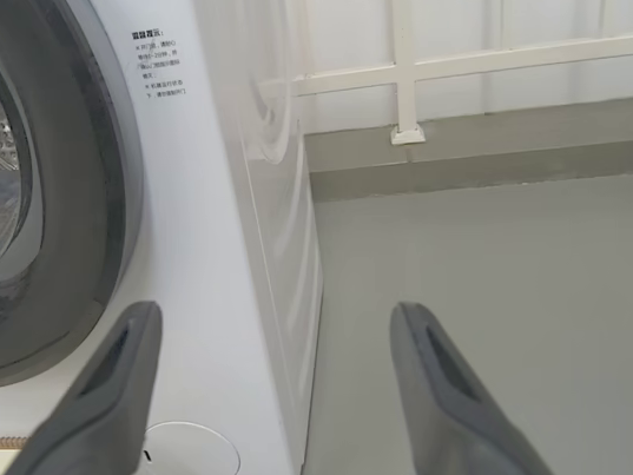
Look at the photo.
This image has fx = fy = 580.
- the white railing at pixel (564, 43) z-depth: 1168 mm
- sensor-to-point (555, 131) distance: 1239 mm
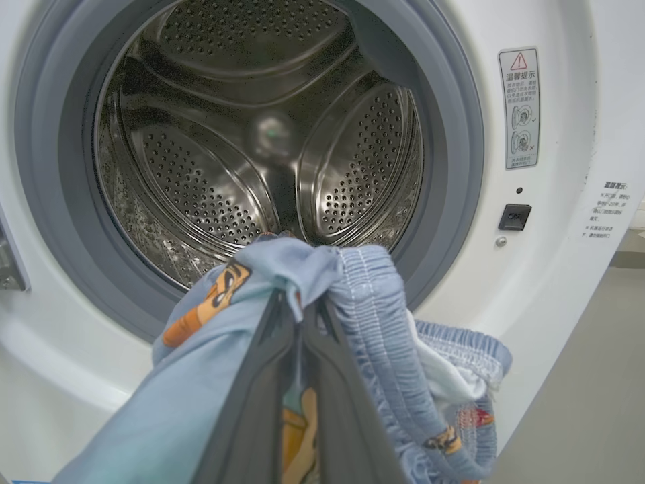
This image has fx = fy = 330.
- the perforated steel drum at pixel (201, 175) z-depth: 535 mm
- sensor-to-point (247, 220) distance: 578 mm
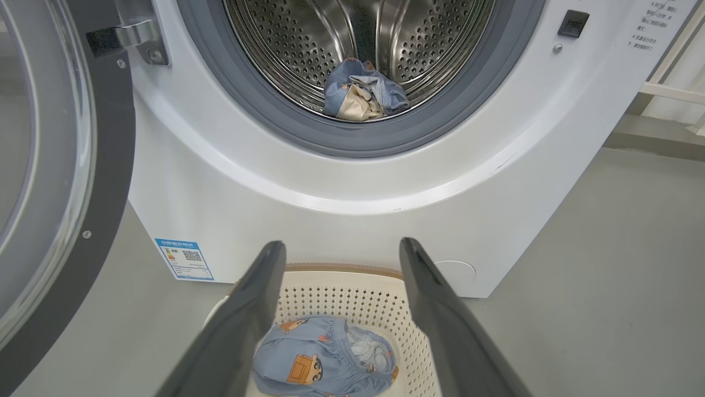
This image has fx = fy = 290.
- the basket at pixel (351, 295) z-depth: 447 mm
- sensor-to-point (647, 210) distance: 825 mm
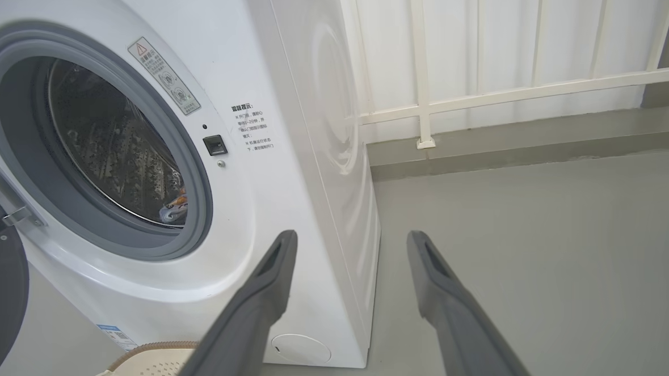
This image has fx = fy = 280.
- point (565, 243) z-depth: 626 mm
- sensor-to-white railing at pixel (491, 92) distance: 992 mm
